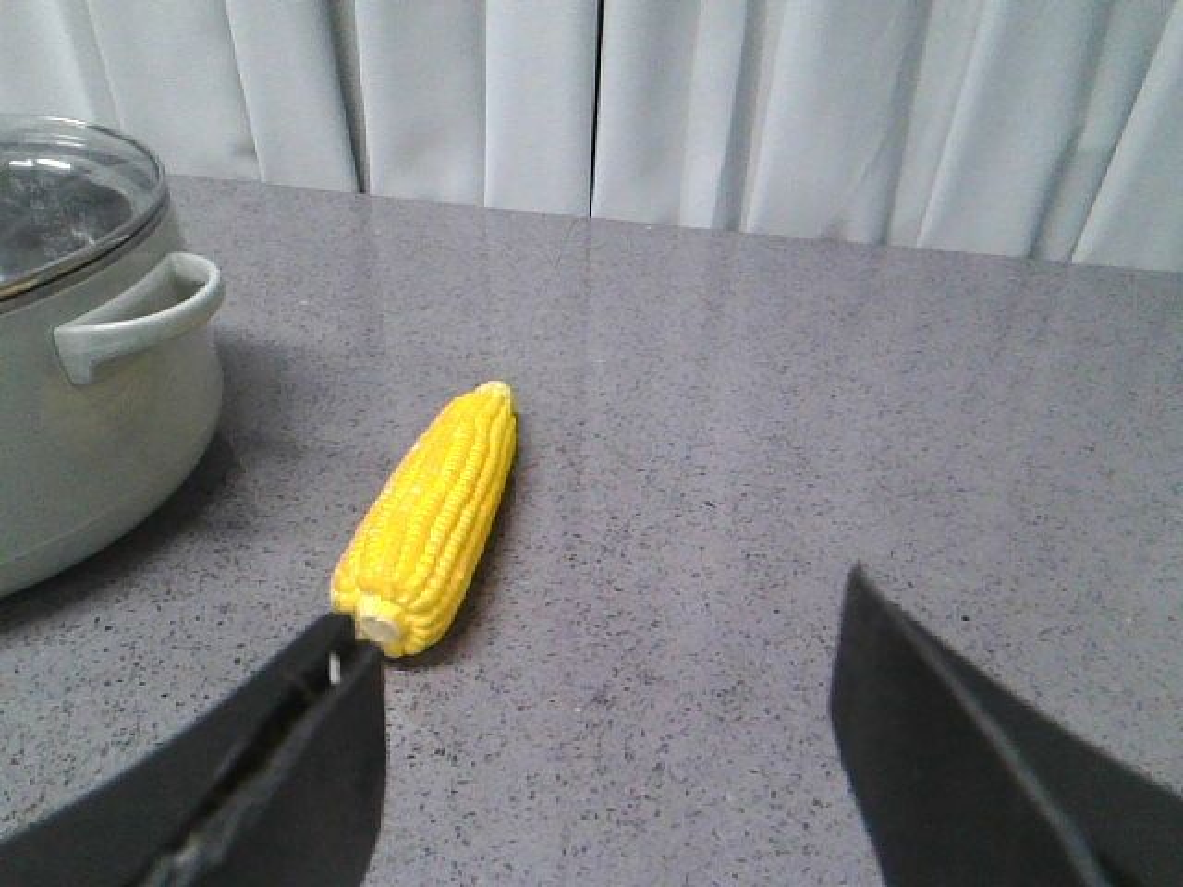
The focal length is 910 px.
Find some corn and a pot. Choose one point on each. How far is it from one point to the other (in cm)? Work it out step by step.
Corn: pixel (409, 562), depth ≈ 34.9 cm
Pot: pixel (108, 359), depth ≈ 34.3 cm
Gap in the image plane ≈ 13.5 cm
Depth gap = 34.9 - 34.3 = 0.6 cm
Straight-line distance = √(gap in the image plane² + depth gap²) = √(13.5² + 0.6²) = 13.5 cm
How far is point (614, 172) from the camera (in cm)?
73.9
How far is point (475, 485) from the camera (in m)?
0.40
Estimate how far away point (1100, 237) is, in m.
0.71
